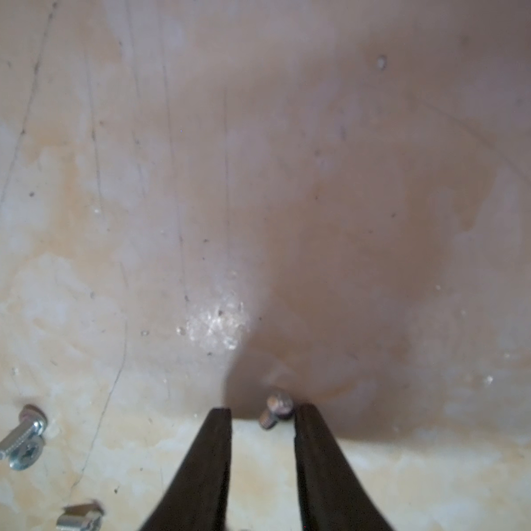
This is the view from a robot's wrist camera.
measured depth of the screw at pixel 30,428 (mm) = 120
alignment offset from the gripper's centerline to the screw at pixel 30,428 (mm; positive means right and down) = (-92, 22)
